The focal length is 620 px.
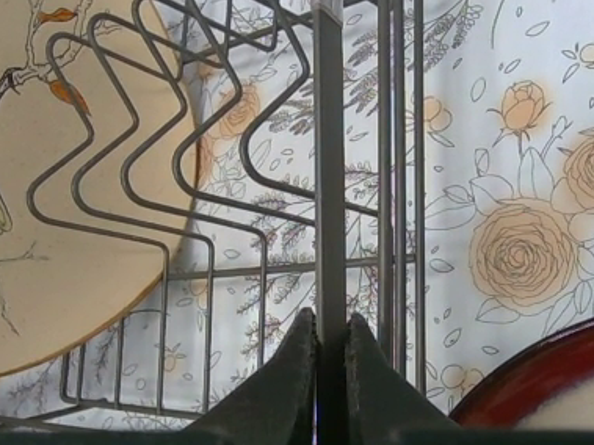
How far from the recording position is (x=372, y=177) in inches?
10.25

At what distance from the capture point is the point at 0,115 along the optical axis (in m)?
0.266

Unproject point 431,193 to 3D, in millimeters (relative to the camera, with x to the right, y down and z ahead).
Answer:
(54, -11, 243)

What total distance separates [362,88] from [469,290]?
0.336 feet

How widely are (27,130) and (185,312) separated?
0.109 m

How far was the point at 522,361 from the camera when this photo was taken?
7.43 inches

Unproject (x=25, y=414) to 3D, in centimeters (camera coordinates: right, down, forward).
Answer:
(-15.8, 11.3, 36.5)

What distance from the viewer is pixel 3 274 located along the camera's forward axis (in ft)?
0.808

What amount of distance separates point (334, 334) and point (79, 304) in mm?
165

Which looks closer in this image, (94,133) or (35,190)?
(35,190)

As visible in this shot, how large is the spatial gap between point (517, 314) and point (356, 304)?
0.066 metres

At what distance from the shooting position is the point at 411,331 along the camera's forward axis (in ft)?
0.775

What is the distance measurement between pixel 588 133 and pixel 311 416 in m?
0.167

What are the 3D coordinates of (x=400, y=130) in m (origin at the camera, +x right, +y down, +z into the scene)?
(0.043, -0.038, 0.253)

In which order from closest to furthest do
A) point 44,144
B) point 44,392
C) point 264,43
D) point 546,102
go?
point 546,102 → point 44,144 → point 264,43 → point 44,392

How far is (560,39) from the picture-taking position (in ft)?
0.737

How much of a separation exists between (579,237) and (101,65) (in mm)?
228

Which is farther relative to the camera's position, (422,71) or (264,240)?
(264,240)

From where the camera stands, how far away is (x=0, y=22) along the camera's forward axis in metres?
0.275

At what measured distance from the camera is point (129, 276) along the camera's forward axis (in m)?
0.277

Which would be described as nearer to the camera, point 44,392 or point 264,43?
point 264,43

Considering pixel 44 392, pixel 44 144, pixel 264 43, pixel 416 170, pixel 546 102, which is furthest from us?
pixel 44 392

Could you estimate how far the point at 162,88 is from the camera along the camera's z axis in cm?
32.2
